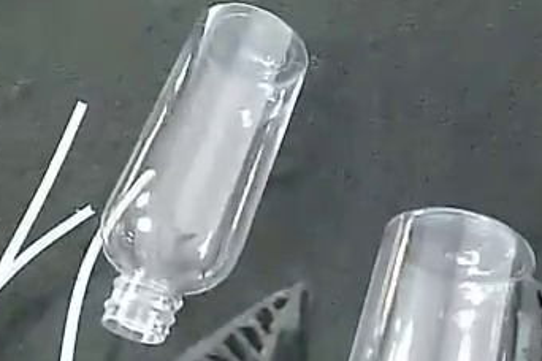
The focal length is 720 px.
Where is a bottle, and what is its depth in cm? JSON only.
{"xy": [179, 212], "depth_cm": 20.2}
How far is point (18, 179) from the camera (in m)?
0.250
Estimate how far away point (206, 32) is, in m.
0.233
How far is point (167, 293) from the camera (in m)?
0.197
